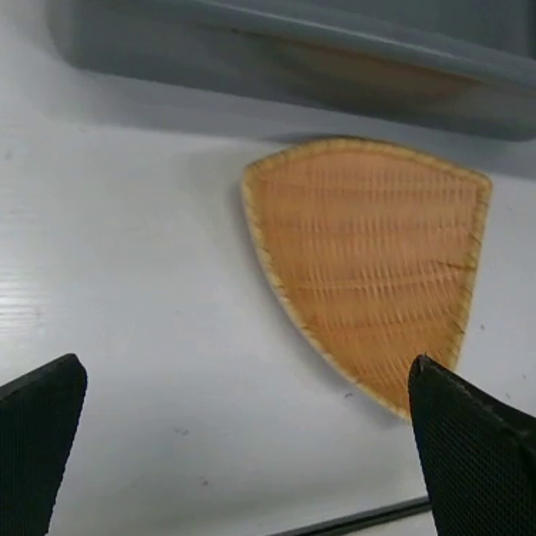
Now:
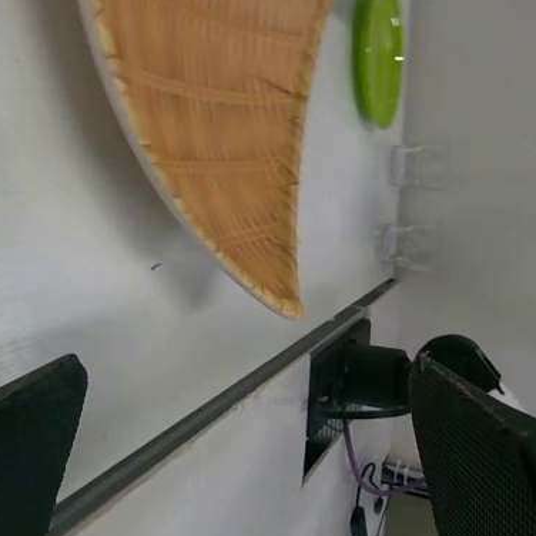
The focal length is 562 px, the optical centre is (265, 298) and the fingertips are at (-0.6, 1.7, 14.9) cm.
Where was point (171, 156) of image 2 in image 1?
[345, 326]
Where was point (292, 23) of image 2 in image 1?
[458, 219]
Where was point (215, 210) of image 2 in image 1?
[382, 358]
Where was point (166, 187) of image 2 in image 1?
[318, 348]
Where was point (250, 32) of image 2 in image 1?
[421, 234]
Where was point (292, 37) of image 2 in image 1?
[459, 229]
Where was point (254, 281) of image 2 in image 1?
[392, 404]
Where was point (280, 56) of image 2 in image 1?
[449, 243]
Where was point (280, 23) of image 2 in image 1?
[446, 222]
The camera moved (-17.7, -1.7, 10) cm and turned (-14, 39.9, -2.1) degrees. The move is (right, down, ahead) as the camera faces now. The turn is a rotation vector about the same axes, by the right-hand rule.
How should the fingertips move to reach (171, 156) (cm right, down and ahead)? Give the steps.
Same point in image 1: (345, 326)
Lens distortion: small
With the camera's turn undone = (345, 326) rotated by (14, -39.9, 2.1) degrees = (-87, 169)
Parallax in x = -87 − 171 = -258 px
Pixels from centre = -87 − 265 = -352 px
Depth = (focal length × move right − pixels from centre × move ahead) / parallax = (562 × (-17.7) − (-352) × 10) / (-258) = (-9947.4 − (-3520)) / (-258) = -6427.4 / (-258) = 24.9 cm
Right of the camera = (x − centre x) × depth / focal length = (171 − 265) × 24.9 / 562 = -4.2 cm
Down from the camera = (y − centre y) × depth / focal length = (156 − 298) × 24.9 / 562 = -6.3 cm
Offset = (right, down, depth) − fingertips = (-4.2, -6.3, 24.9) − (-0.6, 1.7, 14.9) = (-3.6, -8.0, 10.0) cm
Is that point where the fingertips would close? no
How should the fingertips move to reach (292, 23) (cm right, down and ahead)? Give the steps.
Same point in image 1: (458, 219)
Lens distortion: small
With the camera's turn undone = (458, 219) rotated by (14, -39.9, 2.1) degrees = (53, 64)
Parallax in x = 53 − 292 = -239 px
Pixels from centre = 53 − 265 = -212 px
Depth = (focal length × move right − pixels from centre × move ahead) / parallax = (562 × (-17.7) − (-212) × 10) / (-239) = (-9947.4 − (-2120)) / (-239) = -7827.4 / (-239) = 32.8 cm
Right of the camera ≈ 1.6 cm
Down from the camera ≈ -16.2 cm
Offset = (right, down, depth) − fingertips = (1.6, -16.2, 32.8) − (-0.6, 1.7, 14.9) = (2.2, -17.9, 17.9) cm
Is that point where the fingertips would close? no
